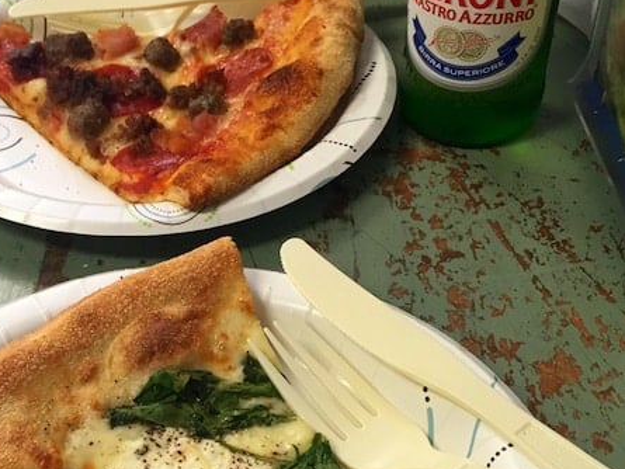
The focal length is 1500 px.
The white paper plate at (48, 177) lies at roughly 67.5 cm from the camera.
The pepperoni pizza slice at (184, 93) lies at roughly 70.1 cm from the camera.
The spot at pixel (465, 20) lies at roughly 59.1 cm from the camera.
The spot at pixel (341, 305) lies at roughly 53.7 cm from the camera.
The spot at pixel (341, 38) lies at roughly 67.4 cm from the camera.
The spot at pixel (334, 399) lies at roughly 52.6 cm from the camera.
